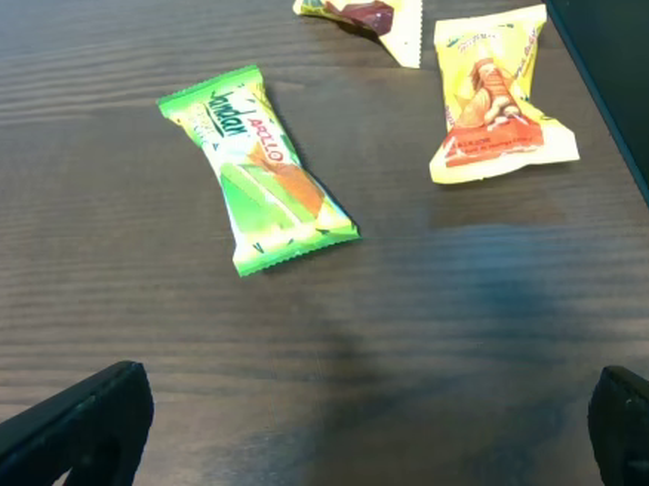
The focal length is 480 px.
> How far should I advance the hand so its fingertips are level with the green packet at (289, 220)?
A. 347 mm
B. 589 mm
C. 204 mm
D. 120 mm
D.
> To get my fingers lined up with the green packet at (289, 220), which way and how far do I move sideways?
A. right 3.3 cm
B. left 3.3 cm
B.
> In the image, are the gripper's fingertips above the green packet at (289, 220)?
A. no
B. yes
A.
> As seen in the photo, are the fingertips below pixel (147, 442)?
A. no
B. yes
A.
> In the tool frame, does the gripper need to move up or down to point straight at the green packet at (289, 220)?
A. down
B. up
A.
